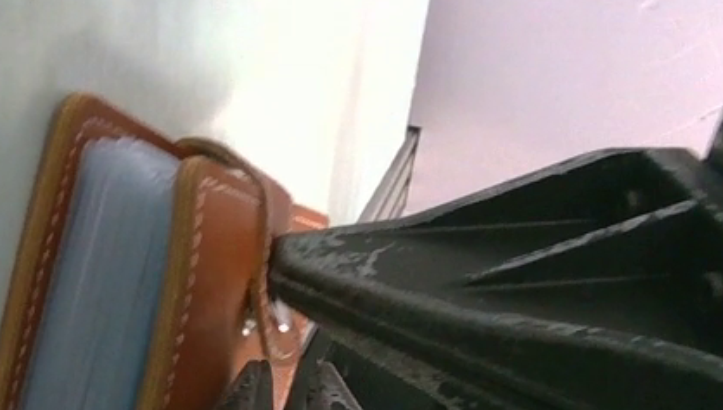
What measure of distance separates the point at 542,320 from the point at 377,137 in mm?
343

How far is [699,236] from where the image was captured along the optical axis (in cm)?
14.1

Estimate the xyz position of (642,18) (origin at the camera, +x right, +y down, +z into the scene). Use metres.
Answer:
(0.218, -0.144, 0.621)

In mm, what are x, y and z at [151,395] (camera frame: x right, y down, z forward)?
(-31, 28, 103)

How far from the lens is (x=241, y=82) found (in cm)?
19.8

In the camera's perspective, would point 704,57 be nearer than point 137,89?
No

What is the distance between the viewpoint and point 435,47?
660 mm

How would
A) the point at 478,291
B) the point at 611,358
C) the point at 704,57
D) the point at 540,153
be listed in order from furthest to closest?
1. the point at 540,153
2. the point at 704,57
3. the point at 478,291
4. the point at 611,358

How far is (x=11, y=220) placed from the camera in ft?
0.35

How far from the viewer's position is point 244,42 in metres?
0.19

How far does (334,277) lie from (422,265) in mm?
18

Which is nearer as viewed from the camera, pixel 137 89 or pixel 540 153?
pixel 137 89

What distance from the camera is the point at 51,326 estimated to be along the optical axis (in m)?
0.11

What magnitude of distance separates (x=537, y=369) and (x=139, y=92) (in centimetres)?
8.8

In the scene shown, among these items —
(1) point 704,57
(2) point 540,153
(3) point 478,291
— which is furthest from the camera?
(2) point 540,153

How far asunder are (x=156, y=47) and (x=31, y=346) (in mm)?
64

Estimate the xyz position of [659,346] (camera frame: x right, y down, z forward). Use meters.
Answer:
(0.044, 0.021, 0.113)

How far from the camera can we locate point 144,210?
0.11 metres

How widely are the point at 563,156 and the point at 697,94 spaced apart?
0.11 meters

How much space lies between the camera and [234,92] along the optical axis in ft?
0.64

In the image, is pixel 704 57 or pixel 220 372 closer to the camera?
pixel 220 372

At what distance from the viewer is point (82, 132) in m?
0.12

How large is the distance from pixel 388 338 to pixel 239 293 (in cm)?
2.9
